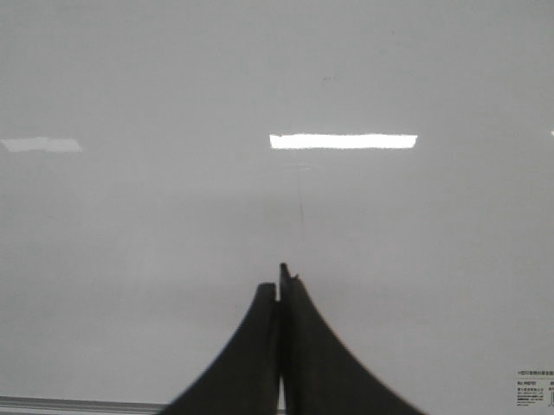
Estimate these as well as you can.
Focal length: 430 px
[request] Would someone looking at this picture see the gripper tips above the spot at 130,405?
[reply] Yes.
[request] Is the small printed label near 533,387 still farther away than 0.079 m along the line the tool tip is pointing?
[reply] yes
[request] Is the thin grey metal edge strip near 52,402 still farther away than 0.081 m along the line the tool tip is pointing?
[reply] yes
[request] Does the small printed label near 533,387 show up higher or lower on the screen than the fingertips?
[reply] In the image, the small printed label near 533,387 appears lower than the fingertips.
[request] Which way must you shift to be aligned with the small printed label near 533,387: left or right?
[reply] Hmm, right.
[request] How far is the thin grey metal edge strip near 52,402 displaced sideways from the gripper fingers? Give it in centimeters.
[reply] Should be 18.0 cm left.
